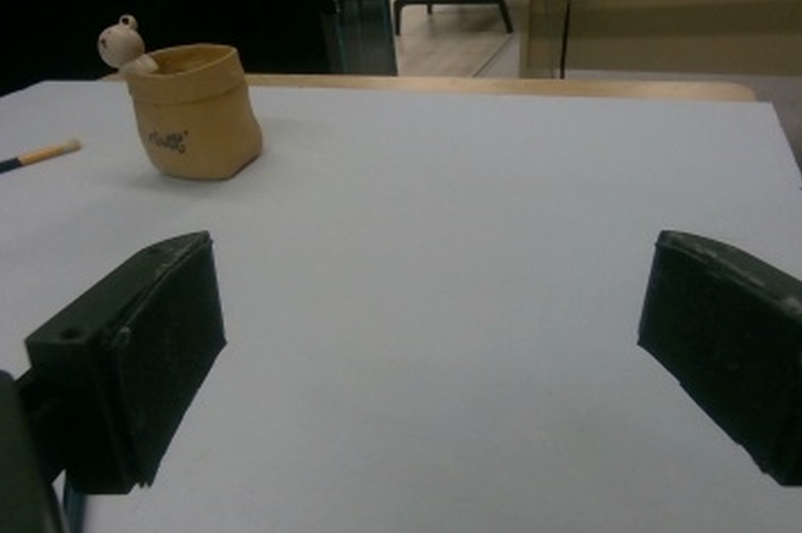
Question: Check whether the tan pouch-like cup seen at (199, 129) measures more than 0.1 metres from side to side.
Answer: No.

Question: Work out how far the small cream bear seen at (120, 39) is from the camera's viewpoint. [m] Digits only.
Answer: 0.310

